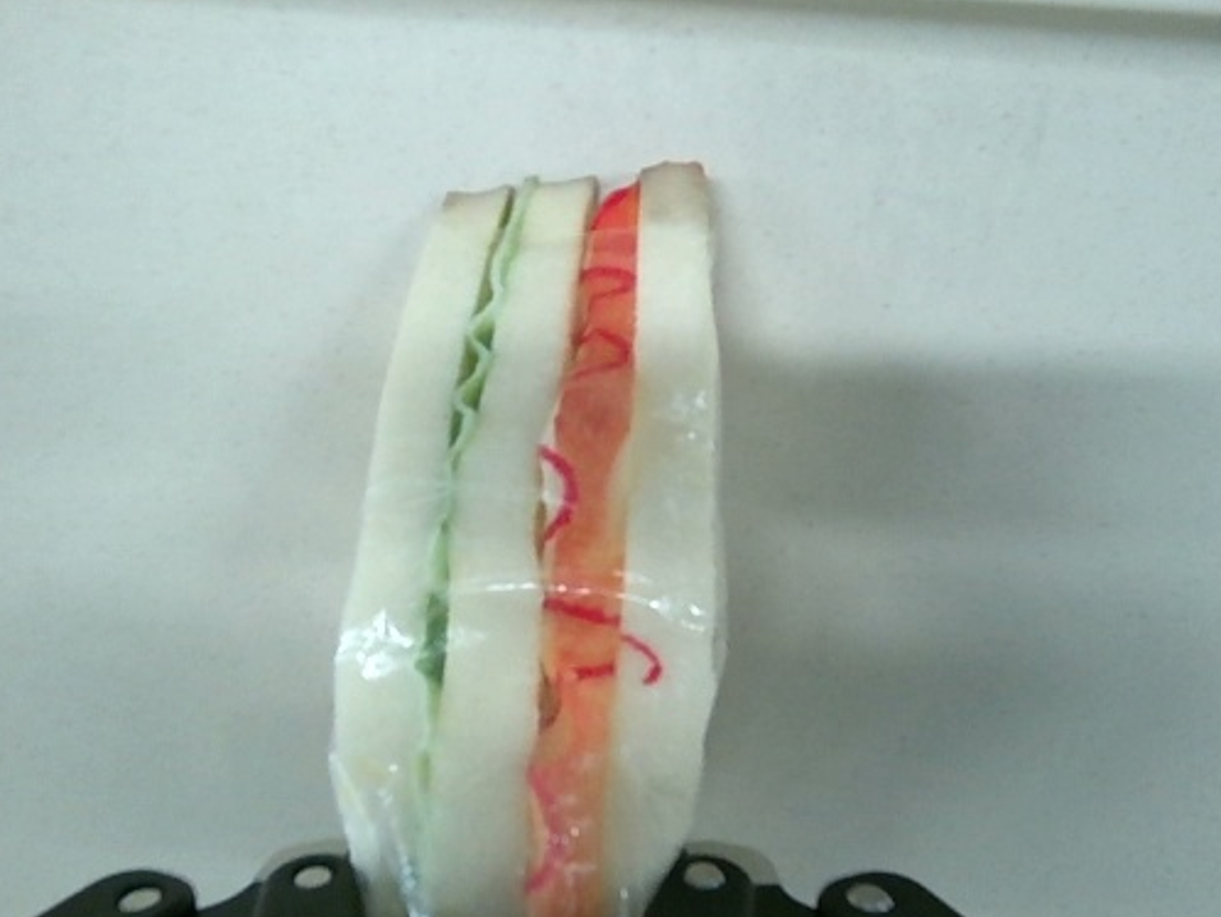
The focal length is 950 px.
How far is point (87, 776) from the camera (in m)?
0.210
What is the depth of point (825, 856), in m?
0.205
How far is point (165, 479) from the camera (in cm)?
19.0
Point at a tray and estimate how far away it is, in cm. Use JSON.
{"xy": [1053, 297], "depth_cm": 17.2}
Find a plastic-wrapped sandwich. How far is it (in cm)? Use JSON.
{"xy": [530, 658], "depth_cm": 11.8}
